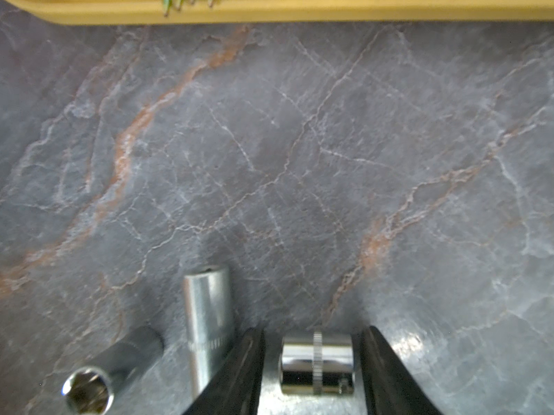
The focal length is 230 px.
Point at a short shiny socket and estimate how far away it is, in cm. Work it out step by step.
Position in the image: (317, 362)
Opposite edges: (279, 362), (354, 362)
Span in the image = 354 − 279 = 75 px
Physical span ≈ 2.7 cm
Depth = focal length × physical span ÷ span in the image = 230 × 2.7 ÷ 75 = 8.3 cm
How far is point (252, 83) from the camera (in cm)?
9.8
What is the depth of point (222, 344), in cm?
8.7
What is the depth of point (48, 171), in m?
0.101
